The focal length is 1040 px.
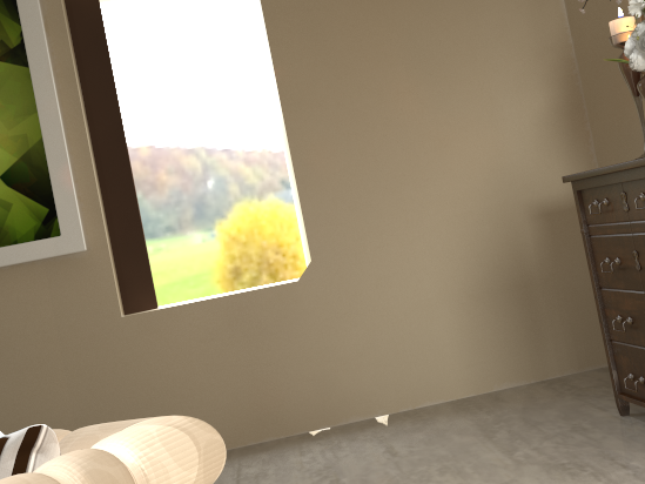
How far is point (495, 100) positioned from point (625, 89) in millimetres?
591

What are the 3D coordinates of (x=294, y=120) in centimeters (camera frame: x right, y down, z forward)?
(-12, -50, 426)

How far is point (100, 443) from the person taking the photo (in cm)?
146

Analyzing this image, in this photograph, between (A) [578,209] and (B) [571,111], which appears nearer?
(A) [578,209]

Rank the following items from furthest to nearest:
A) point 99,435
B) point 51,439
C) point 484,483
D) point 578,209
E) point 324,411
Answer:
point 324,411 > point 578,209 > point 484,483 > point 99,435 > point 51,439

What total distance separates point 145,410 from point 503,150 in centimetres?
181

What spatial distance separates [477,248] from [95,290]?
1566 mm

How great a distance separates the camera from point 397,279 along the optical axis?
430cm

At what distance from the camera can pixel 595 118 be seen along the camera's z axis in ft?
14.1

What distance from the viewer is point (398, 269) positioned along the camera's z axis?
14.1 feet

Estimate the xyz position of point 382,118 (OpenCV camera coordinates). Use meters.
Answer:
(0.25, -0.51, 4.29)

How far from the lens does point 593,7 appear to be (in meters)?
4.08

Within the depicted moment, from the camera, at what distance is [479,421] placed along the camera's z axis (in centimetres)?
379

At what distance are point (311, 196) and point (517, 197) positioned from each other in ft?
2.84

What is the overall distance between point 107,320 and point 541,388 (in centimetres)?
176

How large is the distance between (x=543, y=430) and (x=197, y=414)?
1.45 meters

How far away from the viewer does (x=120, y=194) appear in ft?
14.1

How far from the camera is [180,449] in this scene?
149 centimetres

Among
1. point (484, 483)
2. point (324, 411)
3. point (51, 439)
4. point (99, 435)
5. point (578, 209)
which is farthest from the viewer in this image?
point (324, 411)

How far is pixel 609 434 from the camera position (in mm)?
3213

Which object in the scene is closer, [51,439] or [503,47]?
[51,439]

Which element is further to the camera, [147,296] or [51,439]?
[147,296]

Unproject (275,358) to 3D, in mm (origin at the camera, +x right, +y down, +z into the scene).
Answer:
(-189, 472, 4240)
